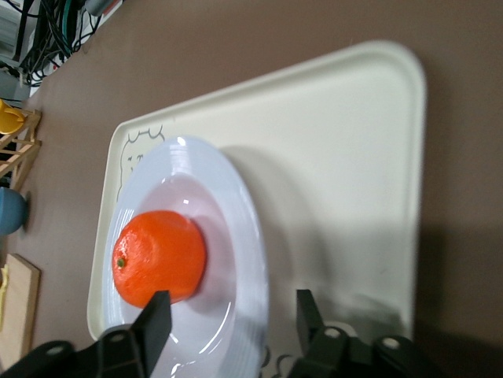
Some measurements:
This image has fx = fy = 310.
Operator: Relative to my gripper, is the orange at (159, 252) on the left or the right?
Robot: left
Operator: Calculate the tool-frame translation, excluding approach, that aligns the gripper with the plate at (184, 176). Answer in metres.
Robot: Move the gripper 0.04m left and 0.06m up.
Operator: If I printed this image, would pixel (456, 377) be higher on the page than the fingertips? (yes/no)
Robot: No.
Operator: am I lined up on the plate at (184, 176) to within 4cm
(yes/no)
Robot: No
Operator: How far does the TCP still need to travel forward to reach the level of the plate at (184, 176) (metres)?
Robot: About 0.08m, forward only.
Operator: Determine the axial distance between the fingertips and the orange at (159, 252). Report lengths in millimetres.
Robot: Approximately 47mm.
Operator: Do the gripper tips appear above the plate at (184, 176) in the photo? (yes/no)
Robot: No.
